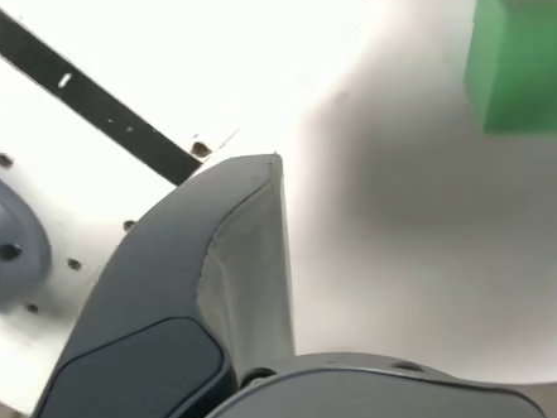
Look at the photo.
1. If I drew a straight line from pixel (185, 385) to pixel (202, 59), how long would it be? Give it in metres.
Roughly 0.159 m
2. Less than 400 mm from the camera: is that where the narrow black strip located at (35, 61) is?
Yes
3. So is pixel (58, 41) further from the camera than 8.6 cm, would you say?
Yes
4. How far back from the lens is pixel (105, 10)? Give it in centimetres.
Roughly 19.2 cm
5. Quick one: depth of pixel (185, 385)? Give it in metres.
Roughly 0.065 m
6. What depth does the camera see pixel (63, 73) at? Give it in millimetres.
Roughly 211 mm
